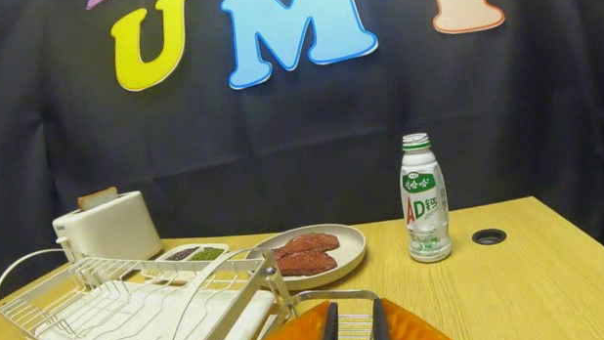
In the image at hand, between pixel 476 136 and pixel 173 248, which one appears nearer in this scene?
pixel 476 136

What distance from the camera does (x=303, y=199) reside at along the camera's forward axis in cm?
66.2

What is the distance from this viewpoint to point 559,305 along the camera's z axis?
204mm

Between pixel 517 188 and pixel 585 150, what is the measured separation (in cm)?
20.5

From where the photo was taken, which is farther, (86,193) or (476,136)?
(86,193)

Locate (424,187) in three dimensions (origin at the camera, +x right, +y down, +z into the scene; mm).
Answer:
(148, 24, 367)

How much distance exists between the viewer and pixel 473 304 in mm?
263

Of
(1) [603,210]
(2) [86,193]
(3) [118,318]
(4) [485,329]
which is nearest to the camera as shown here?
(4) [485,329]

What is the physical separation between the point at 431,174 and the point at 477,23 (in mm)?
419

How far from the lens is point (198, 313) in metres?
0.36

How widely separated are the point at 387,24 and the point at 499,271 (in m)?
0.54

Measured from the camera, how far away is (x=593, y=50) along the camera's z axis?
42.5 centimetres

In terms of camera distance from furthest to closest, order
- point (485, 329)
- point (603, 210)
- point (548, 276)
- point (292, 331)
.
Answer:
point (603, 210) → point (548, 276) → point (485, 329) → point (292, 331)

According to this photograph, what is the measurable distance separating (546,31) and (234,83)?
698 mm

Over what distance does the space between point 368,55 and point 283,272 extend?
47.4 centimetres

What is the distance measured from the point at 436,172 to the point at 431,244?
0.359 ft

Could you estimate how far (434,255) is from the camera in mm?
378

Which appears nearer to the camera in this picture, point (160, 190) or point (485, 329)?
point (485, 329)

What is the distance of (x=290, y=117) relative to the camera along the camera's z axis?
64.6 centimetres

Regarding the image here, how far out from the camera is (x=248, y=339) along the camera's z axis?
285mm

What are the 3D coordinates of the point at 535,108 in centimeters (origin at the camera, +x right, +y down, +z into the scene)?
(45.7, -14.8, 50.6)

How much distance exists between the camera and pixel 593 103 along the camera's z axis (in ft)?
1.52

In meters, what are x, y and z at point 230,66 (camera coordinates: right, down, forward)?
(-0.169, -0.263, 0.677)
